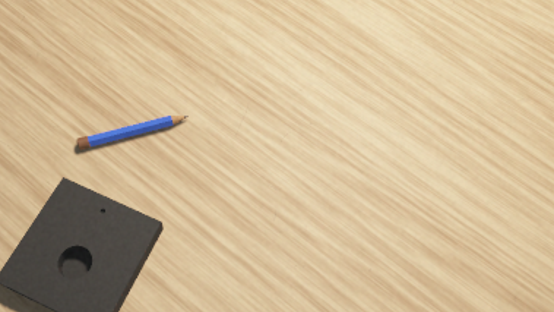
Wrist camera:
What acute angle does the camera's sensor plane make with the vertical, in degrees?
63 deg
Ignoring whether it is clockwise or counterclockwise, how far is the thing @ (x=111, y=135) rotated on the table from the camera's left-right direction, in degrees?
21 deg
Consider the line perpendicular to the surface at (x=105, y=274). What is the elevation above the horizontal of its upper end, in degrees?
90 deg
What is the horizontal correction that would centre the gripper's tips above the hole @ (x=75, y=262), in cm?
14 cm
